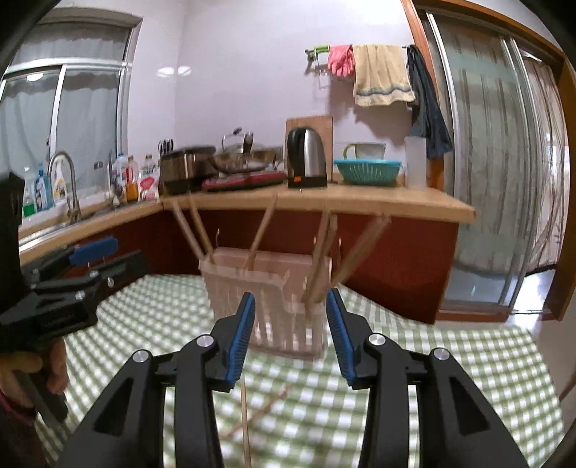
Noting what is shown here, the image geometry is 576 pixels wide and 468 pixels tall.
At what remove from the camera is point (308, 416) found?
0.20 metres

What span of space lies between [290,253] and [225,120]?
42.22 inches

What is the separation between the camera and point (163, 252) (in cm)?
90.0

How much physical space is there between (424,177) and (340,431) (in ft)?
2.83

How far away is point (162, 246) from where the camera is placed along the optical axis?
2.949 ft

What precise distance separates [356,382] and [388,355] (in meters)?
0.01

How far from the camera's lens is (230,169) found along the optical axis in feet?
2.99

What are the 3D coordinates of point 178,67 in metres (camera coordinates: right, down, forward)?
(-0.906, -1.388, 1.299)

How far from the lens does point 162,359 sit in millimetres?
67

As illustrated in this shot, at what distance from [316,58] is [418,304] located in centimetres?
123.8

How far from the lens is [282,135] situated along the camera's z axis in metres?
1.16

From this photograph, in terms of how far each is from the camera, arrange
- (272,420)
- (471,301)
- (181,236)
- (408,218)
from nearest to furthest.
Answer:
(272,420), (408,218), (181,236), (471,301)

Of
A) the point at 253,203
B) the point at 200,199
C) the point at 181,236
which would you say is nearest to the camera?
the point at 253,203

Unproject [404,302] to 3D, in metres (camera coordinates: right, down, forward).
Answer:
(0.352, 0.203, 0.586)

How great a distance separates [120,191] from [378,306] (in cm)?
135.9

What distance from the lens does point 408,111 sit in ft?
2.83

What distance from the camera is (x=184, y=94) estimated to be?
1342 mm

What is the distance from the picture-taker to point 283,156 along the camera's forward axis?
3.930 ft

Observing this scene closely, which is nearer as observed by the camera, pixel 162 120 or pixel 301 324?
pixel 301 324

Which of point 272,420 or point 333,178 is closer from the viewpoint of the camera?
point 272,420

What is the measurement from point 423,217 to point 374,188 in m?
0.29

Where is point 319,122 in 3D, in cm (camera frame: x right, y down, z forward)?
(16.0, -57.5, 103.7)

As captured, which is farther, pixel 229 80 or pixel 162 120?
pixel 162 120
